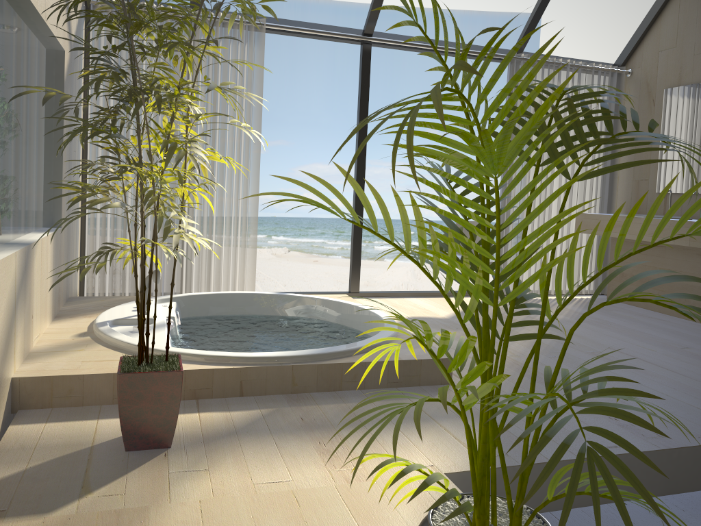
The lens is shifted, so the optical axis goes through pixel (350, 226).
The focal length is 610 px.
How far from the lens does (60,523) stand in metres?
1.53

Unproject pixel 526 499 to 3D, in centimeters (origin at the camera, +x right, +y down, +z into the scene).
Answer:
(23, 36, 81)

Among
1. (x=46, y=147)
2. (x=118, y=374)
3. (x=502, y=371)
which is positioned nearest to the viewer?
(x=502, y=371)

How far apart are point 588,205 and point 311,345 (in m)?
3.31

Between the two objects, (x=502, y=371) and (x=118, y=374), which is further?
(x=118, y=374)

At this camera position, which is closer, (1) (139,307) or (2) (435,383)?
(1) (139,307)

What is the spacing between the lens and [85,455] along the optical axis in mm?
1917

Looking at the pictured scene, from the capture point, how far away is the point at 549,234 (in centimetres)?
101

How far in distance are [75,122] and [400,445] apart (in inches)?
116

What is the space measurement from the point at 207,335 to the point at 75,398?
1124mm

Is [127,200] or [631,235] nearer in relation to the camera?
[127,200]

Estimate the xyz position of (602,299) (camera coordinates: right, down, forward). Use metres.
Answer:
(2.27, 0.66, 5.47)

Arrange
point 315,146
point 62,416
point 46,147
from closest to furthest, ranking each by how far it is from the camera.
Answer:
point 62,416 → point 46,147 → point 315,146

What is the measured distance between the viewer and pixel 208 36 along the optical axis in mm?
2124

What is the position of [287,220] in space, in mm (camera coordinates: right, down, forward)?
(-1568, -144, 15169)

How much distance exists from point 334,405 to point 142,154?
2628 millimetres

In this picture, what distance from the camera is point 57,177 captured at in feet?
11.0

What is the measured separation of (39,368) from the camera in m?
2.36

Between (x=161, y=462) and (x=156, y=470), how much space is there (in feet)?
0.17

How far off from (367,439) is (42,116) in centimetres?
220

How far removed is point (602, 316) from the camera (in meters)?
4.68

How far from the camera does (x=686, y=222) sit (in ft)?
13.9

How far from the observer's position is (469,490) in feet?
6.35
